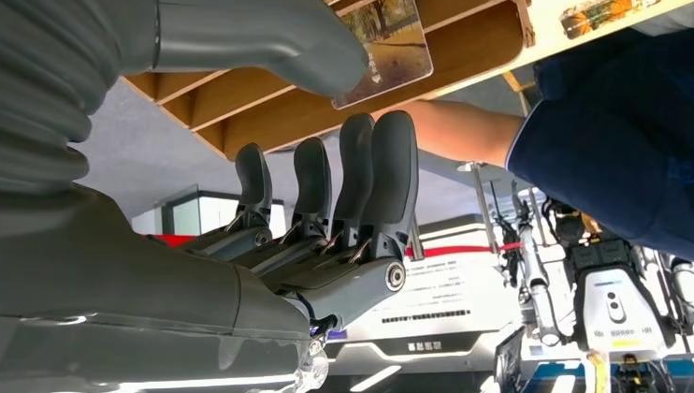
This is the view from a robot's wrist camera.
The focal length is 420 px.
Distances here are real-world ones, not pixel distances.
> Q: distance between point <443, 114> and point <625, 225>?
The segment joining point <443, 114> and point <625, 225> has a length of 29.1 cm.
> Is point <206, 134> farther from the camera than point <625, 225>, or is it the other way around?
Measured from the camera, the farther of point <206, 134> and point <625, 225> is point <625, 225>.
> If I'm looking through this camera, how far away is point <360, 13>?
The distance from the camera to point <360, 13> is 19.1 cm.
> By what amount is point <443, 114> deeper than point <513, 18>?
From the camera, point <443, 114> is more distant than point <513, 18> by 39.0 cm.
